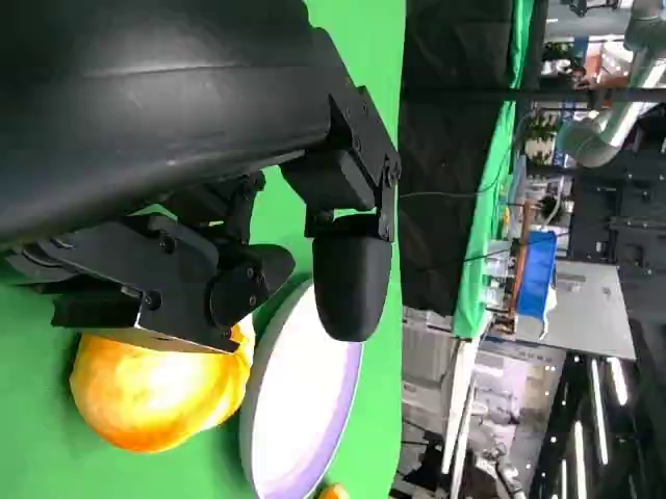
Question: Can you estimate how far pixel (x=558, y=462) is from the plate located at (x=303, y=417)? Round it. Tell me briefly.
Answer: The segment joining the plate located at (x=303, y=417) and pixel (x=558, y=462) has a length of 6.5 m.

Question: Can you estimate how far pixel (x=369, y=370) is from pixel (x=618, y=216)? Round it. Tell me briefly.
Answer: The segment joining pixel (x=618, y=216) and pixel (x=369, y=370) has a length of 2.2 m.

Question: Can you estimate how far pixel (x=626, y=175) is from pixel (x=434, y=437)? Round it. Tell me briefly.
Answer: The segment joining pixel (x=434, y=437) and pixel (x=626, y=175) has a length of 2.7 m.

